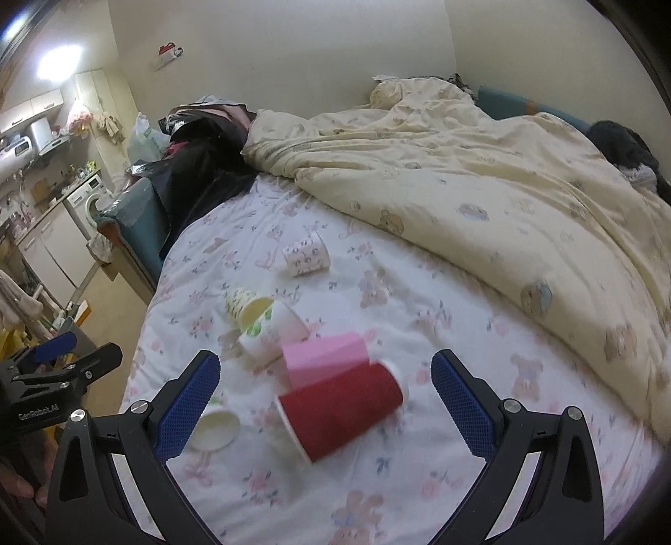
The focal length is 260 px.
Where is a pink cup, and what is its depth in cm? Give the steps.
Position in the image: (325, 356)
Endpoints: (286, 368), (366, 346)
Size in the image = sqrt((366 - 286)^2 + (368 - 346)^2) = 83 px
Actual size: about 9.6 cm
Depth = focal length * actual size / size in the image = 260 * 9.6 / 83 = 30.1 cm
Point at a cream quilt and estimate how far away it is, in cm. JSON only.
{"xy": [482, 189], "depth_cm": 42.1}
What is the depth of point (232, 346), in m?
0.38
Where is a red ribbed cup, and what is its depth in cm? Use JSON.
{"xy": [340, 413], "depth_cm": 23.1}
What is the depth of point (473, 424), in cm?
6.8
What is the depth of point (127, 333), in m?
1.13
